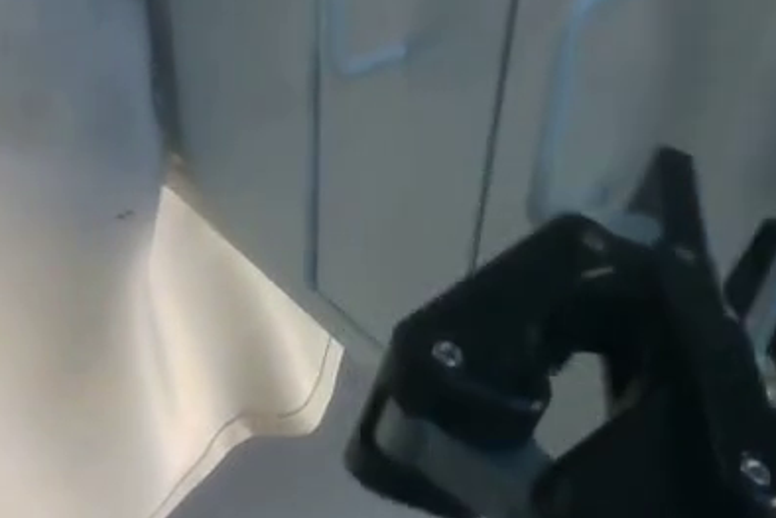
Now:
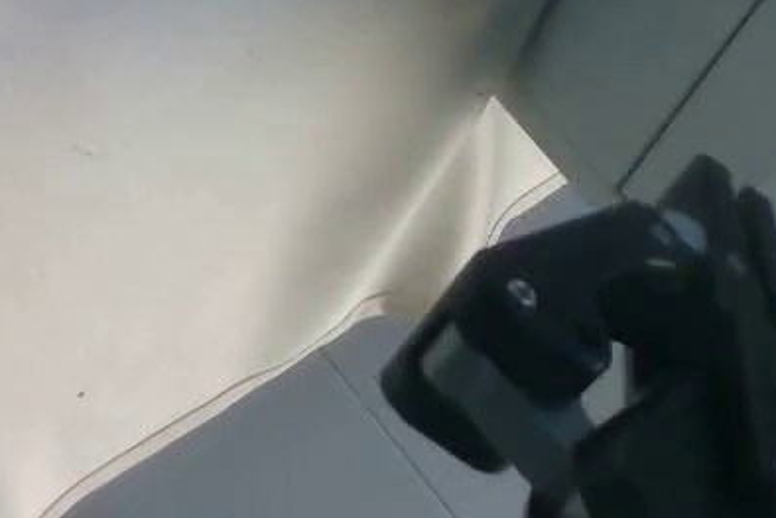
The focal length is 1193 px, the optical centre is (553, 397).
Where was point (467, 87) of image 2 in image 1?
[122, 209]
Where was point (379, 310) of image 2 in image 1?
[247, 432]
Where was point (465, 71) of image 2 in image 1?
[105, 195]
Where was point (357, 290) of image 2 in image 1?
[190, 423]
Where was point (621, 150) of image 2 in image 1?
[295, 234]
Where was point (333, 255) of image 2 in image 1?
[104, 412]
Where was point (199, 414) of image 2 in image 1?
out of view
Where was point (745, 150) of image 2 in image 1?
[382, 210]
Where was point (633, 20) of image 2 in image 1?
[235, 86]
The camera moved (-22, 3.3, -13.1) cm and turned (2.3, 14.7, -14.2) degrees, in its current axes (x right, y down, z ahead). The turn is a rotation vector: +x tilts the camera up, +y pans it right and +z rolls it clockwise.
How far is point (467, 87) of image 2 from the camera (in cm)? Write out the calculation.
Same point in image 1: (122, 209)
Lens distortion: small
Corrected for the turn = (122, 209) rotated by (-2.3, -14.7, 14.2) degrees = (-195, 83)
Disparity in x = -195 - 467 = -662 px
Pixels from centre = -195 - 553 = -748 px
Depth = (focal length × move right - pixels from centre × move ahead) / disparity = (1193 × (-22) - (-748) × (-13.1)) / (-662) = (-26246 - 9798.8) / (-662) = -36044.8 / (-662) = 54.4 cm
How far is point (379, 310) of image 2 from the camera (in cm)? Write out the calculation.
Same point in image 1: (247, 432)
Lens distortion: small
Corrected for the turn = (247, 432) rotated by (-2.3, -14.7, 14.2) degrees = (-113, 361)
Disparity in x = -113 - 379 = -492 px
Pixels from centre = -113 - 553 = -666 px
Depth = (focal length × move right - pixels from centre × move ahead) / disparity = (1193 × (-22) - (-666) × (-13.1)) / (-492) = (-26246 - 8724.6) / (-492) = -34970.6 / (-492) = 71.1 cm
